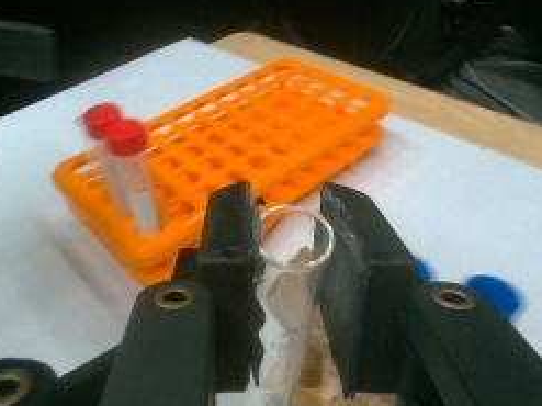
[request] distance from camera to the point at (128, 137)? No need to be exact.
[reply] 23 centimetres
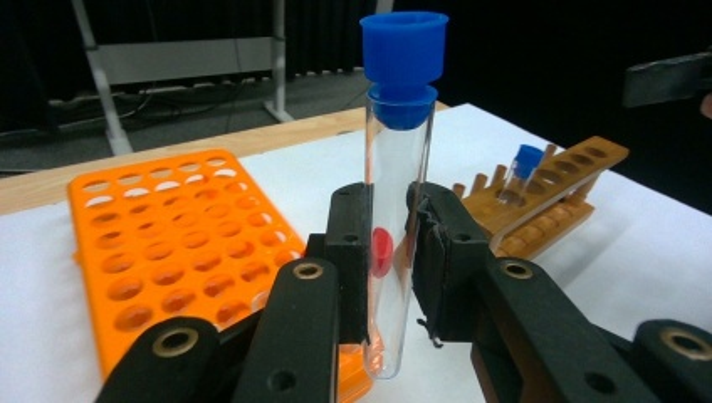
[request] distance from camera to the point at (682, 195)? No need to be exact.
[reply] 81 centimetres
